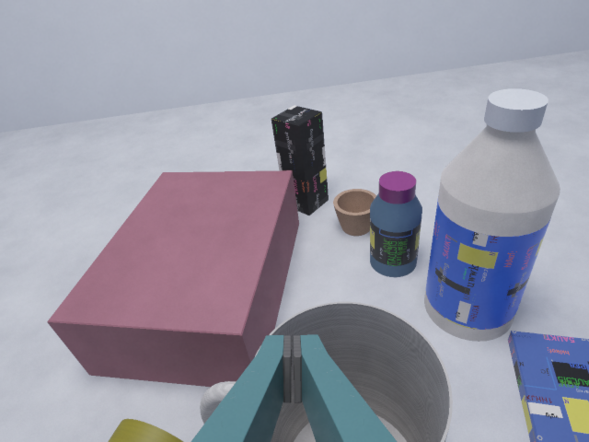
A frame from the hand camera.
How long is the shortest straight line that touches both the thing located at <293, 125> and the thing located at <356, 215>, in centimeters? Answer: 3 cm
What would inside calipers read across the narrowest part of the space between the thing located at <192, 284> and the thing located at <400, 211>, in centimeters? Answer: 8 cm
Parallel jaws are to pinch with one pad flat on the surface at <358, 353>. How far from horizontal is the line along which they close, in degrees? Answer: 1 degree
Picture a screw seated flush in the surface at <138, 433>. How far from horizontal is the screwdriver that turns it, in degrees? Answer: 88 degrees
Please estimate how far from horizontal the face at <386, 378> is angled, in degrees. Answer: 89 degrees
